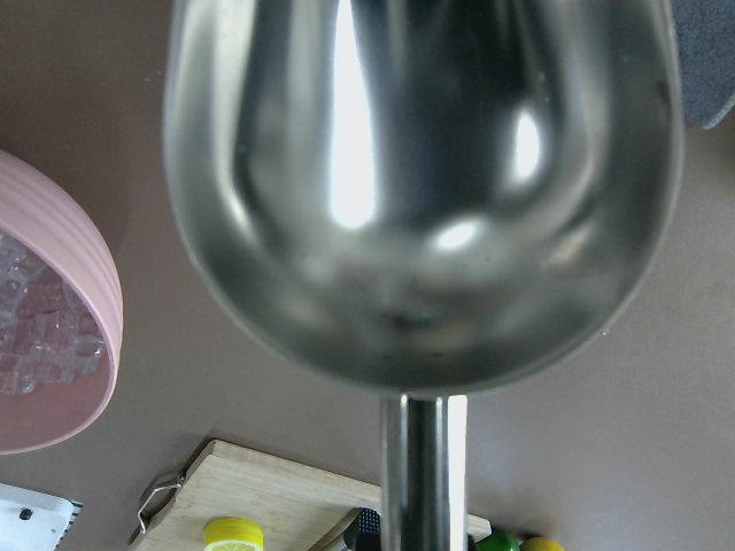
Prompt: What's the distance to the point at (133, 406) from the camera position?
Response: approximately 0.44 meters

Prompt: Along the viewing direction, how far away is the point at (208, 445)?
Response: approximately 0.47 meters

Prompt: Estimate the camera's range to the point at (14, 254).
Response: approximately 0.29 meters

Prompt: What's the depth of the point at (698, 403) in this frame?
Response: approximately 0.48 meters

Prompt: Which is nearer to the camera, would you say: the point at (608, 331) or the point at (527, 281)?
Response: the point at (527, 281)

